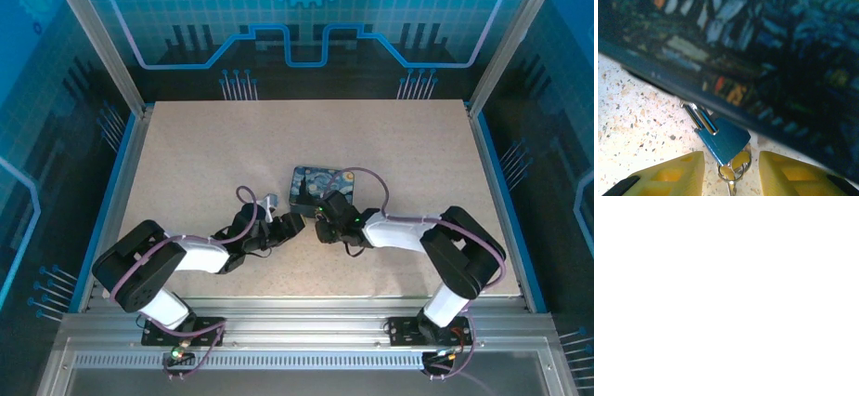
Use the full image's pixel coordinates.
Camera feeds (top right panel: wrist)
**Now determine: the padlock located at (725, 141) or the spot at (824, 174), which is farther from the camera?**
padlock located at (725, 141)

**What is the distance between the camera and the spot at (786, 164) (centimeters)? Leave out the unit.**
7.3

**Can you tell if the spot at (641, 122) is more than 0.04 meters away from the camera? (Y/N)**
Y

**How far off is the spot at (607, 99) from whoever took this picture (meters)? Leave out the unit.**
0.113

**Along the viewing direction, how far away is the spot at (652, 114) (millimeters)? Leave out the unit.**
109

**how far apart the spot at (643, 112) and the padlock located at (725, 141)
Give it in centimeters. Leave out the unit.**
6.3

